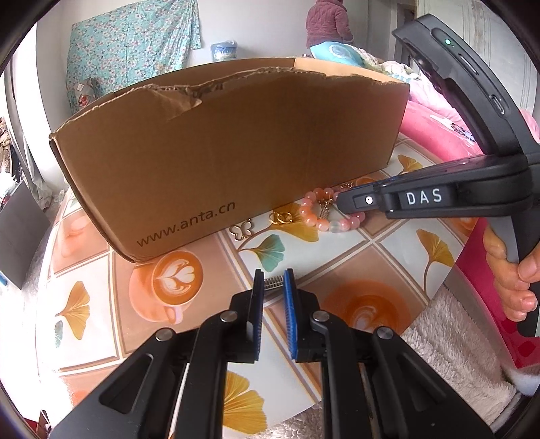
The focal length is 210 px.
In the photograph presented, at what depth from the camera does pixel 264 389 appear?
0.09 meters

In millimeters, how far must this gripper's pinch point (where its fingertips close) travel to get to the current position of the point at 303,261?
29

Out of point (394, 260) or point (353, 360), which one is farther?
point (394, 260)

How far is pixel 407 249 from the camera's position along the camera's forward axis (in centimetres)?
14.8

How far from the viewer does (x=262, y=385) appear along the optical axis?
8.9 centimetres

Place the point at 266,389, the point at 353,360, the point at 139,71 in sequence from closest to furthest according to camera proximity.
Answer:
the point at 353,360, the point at 266,389, the point at 139,71

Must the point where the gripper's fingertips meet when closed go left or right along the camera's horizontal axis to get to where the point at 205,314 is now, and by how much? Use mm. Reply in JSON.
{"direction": "left", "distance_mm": 40}

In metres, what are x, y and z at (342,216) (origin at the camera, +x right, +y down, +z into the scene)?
(0.063, -0.010, 0.173)

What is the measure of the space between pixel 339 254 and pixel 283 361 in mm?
85

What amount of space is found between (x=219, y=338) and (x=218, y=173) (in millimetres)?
96

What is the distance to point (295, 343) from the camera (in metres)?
0.07

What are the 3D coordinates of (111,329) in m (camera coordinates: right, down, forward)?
(-0.111, 0.071, 0.100)

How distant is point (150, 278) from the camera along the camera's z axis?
5.19 inches

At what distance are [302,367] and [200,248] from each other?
0.360 feet

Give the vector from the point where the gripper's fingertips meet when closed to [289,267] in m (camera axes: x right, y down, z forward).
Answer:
(0.014, -0.007, 0.010)

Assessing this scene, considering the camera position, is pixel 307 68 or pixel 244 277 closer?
pixel 244 277

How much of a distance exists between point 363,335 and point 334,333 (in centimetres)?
1.5

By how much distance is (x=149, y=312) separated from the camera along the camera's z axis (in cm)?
11.4

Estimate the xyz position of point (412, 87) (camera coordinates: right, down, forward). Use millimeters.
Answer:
(467, -458, 439)

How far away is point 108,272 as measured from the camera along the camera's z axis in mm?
131

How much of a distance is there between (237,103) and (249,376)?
5.84 inches

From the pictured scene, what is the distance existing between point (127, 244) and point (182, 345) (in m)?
0.09

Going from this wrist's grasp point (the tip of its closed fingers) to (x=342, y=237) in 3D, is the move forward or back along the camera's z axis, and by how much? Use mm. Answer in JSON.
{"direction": "forward", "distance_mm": 27}

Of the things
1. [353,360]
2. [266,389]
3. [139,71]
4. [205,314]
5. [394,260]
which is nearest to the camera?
[353,360]

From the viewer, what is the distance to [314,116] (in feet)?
0.42

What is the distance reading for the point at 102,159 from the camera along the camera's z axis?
77 millimetres
